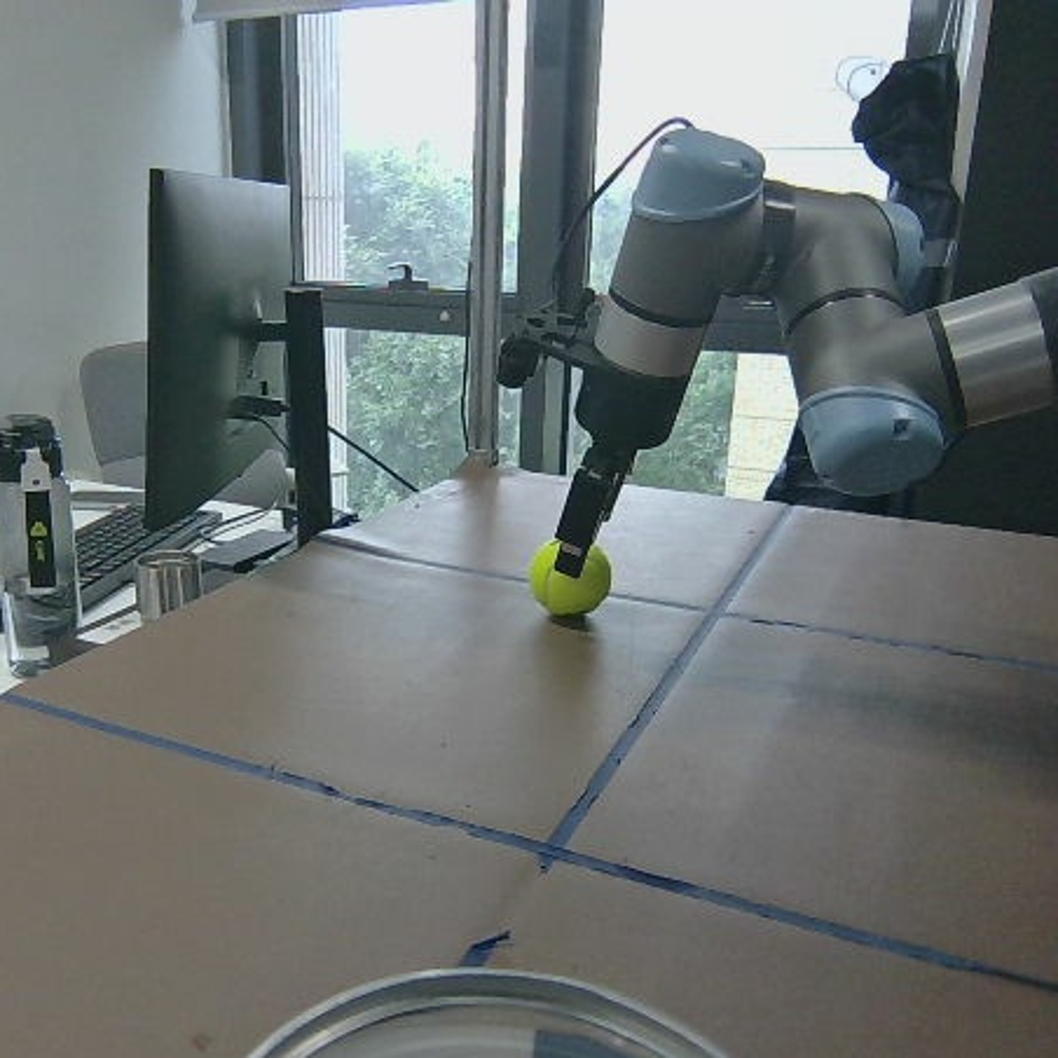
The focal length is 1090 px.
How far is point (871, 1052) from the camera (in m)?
0.436
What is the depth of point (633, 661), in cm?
82.0
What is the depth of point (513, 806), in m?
0.616
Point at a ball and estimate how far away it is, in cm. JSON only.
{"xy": [562, 595], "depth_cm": 87.2}
